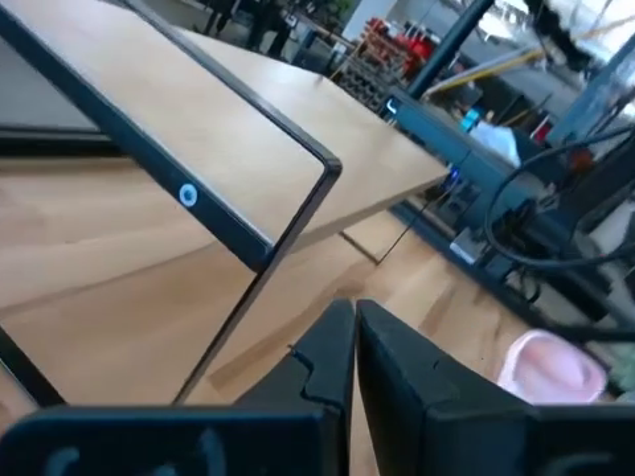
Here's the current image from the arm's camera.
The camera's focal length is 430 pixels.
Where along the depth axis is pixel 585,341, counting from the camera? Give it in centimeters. 67.0 centimeters.
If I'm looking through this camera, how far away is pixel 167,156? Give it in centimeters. 13.9 centimeters.
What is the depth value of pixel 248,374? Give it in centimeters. 26.1 centimeters.
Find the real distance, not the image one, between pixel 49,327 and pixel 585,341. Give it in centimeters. 73.1 centimeters.
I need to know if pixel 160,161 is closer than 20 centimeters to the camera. Yep.
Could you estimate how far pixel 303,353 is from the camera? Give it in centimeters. 7.3 centimeters.
